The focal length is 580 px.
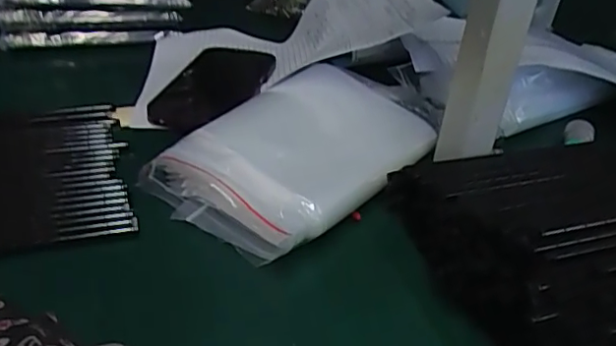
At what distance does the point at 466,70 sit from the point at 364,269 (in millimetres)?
162

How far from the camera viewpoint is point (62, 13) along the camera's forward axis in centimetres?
60.8

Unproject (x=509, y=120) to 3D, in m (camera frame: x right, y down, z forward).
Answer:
(0.177, -0.046, 0.506)

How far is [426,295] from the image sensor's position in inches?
14.06

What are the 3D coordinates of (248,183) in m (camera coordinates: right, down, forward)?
(-0.040, 0.007, 0.384)

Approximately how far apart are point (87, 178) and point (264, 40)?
328 millimetres

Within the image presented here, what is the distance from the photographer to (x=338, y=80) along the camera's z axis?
1.691ft

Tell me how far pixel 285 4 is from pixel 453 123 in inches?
16.30

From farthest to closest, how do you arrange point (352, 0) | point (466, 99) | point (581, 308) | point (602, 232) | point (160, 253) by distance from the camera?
point (352, 0) > point (466, 99) > point (160, 253) > point (602, 232) > point (581, 308)

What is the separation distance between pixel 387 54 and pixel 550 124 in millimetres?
188

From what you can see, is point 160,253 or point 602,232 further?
point 160,253

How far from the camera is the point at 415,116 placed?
50.2 centimetres

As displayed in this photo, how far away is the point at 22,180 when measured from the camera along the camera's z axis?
41.3 centimetres

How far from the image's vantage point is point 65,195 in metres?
0.407

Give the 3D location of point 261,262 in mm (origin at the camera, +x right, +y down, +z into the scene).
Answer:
(-29, 57, 363)

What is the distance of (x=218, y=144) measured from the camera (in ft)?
1.321

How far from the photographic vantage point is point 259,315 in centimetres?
35.2

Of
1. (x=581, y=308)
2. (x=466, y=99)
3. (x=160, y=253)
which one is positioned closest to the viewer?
(x=581, y=308)

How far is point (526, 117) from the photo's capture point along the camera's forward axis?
0.521 m

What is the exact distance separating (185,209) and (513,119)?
0.295 meters

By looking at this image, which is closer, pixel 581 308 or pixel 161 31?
pixel 581 308

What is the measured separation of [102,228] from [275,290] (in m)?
0.124
